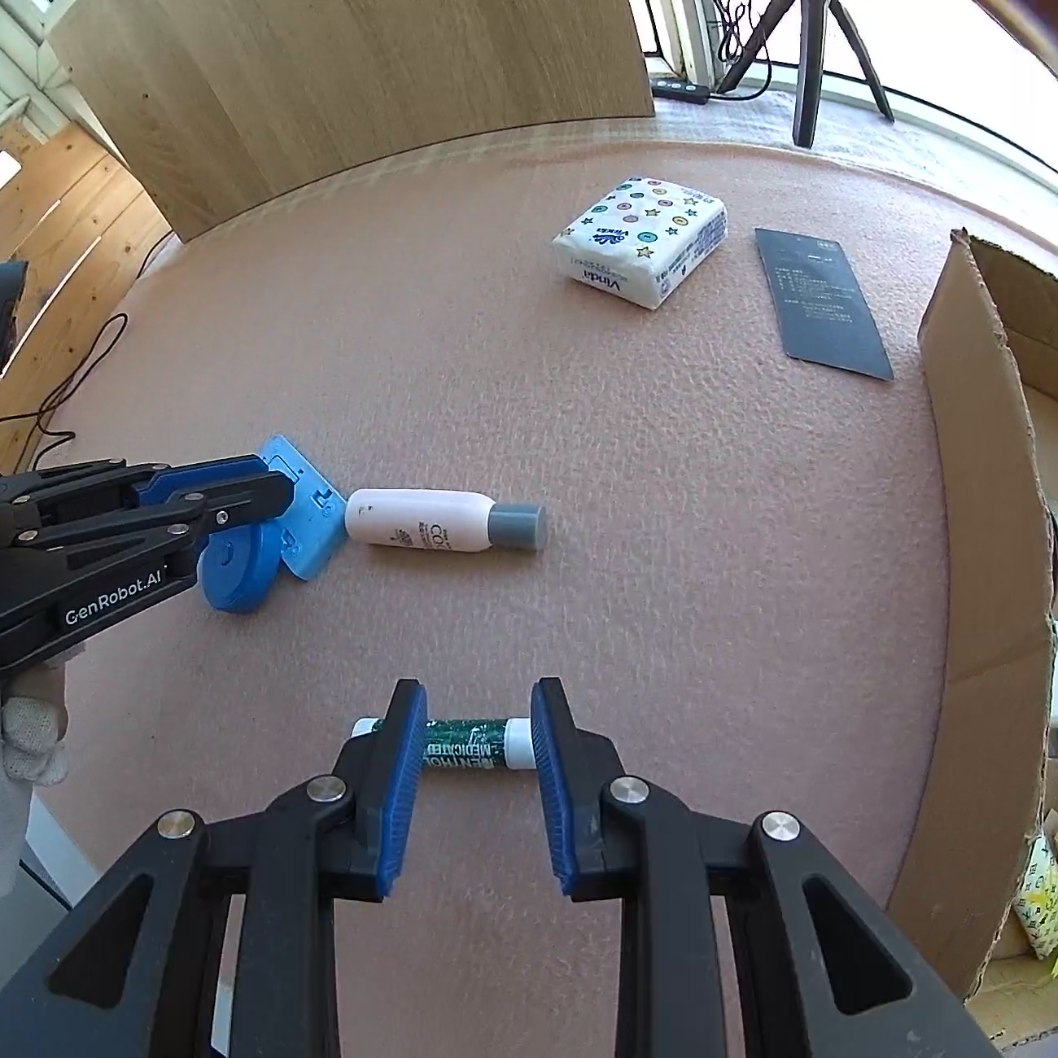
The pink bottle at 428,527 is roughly 2.1 cm across.
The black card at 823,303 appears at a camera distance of 16.4 cm.
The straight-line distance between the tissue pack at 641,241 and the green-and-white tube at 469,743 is 20.4 cm.
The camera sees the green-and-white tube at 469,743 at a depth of 14.4 cm.
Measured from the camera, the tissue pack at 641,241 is 17.1 cm away.
